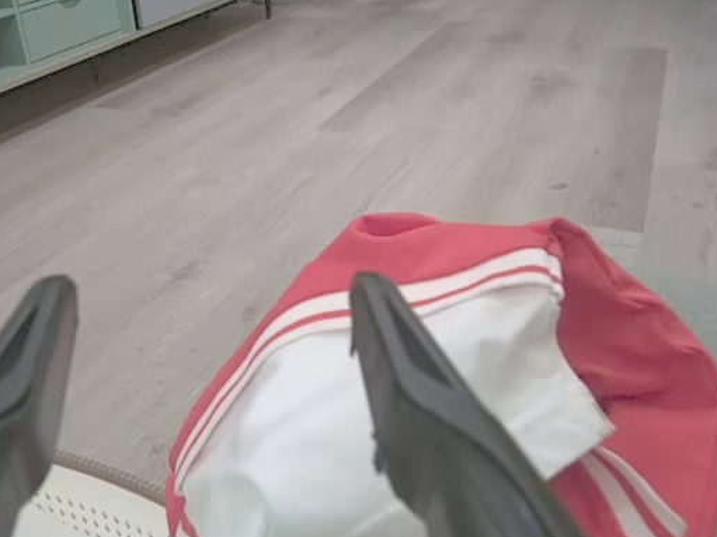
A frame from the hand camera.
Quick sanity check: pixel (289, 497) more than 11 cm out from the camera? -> Yes.
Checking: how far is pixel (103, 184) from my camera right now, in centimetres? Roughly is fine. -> 144 cm.
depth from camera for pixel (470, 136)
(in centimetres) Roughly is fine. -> 163 cm.
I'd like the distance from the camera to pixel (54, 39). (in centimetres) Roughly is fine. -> 175 cm.
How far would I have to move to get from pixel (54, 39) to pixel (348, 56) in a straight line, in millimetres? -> 952 mm.
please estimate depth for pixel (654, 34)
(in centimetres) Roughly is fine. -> 235 cm.
